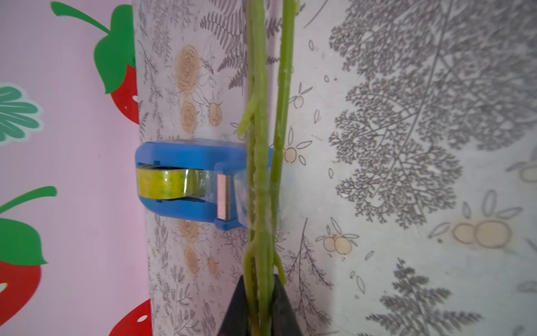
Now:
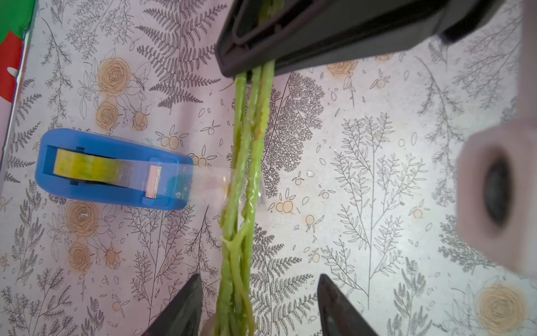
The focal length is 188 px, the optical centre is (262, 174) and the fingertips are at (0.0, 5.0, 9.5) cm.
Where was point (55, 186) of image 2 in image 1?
[149, 203]
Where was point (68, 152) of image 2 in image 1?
[146, 171]
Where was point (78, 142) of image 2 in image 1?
[155, 156]
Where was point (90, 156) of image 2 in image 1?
[165, 170]
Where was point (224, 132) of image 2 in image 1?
[320, 98]
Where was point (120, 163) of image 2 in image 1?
[194, 174]
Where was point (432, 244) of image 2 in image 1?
out of view
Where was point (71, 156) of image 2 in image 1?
[149, 175]
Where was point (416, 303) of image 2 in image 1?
out of view
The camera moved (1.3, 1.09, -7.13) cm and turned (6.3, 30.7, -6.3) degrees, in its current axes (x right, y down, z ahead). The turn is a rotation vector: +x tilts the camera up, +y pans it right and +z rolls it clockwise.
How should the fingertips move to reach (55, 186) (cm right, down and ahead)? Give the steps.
In image 1: (149, 203)
Lens distortion: small
Corrected for the turn = (149, 203) rotated by (-6.3, -30.7, 6.3) degrees = (-106, 226)
Disparity in x = -106 - 55 = -161 px
Pixels from centre = -106 - 262 = -368 px
Depth = (focal length * move right - pixels from centre * move ahead) / disparity = (188 * 1.3 - (-368) * (-7.13)) / (-161) = (244.4 - 2623.84) / (-161) = -2379.44 / (-161) = 14.8 cm
Right of the camera = (x - centre x) * depth / focal length = (55 - 262) * 14.8 / 188 = -16.3 cm
Down from the camera = (y - centre y) * depth / focal length = (186 - 174) * 14.8 / 188 = 0.9 cm
From the fingertips = (right, down, depth) - fingertips = (-16.3, 0.9, 14.8) - (0.0, 5.0, 9.5) = (-16.3, -4.1, 5.3) cm
Between the fingers? no
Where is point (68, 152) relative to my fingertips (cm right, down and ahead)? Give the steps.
In image 1: (146, 171)
Lens distortion: small
Corrected for the turn = (146, 171) rotated by (-6.3, -30.7, 6.3) degrees = (-96, 166)
Disparity in x = -96 - 68 = -164 px
Pixels from centre = -96 - 262 = -358 px
Depth = (focal length * move right - pixels from centre * move ahead) / disparity = (188 * 1.3 - (-358) * (-7.13)) / (-164) = (244.4 - 2552.54) / (-164) = -2308.14 / (-164) = 14.1 cm
Right of the camera ~ -14.6 cm
Down from the camera ~ -1.5 cm
From the fingertips = (right, down, depth) - fingertips = (-14.6, -1.5, 14.1) - (0.0, 5.0, 9.5) = (-14.6, -6.5, 4.6) cm
Between the fingers? no
